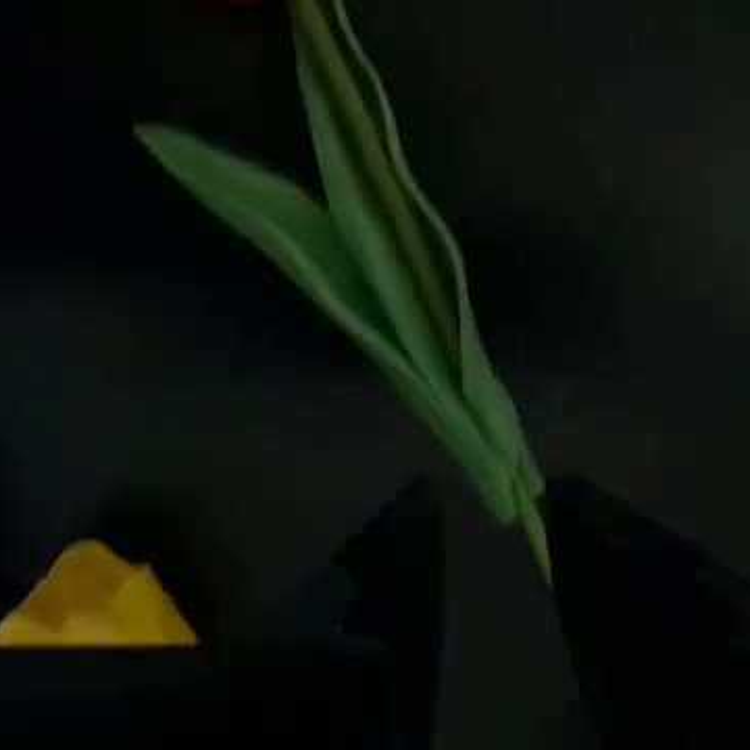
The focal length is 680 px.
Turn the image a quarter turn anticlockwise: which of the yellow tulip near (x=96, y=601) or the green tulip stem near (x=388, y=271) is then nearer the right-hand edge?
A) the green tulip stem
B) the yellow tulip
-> B) the yellow tulip
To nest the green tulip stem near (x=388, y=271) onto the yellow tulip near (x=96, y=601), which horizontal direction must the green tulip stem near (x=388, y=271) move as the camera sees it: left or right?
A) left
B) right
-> A) left
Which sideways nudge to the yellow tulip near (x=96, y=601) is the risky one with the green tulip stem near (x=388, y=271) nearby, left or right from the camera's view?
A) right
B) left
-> A) right
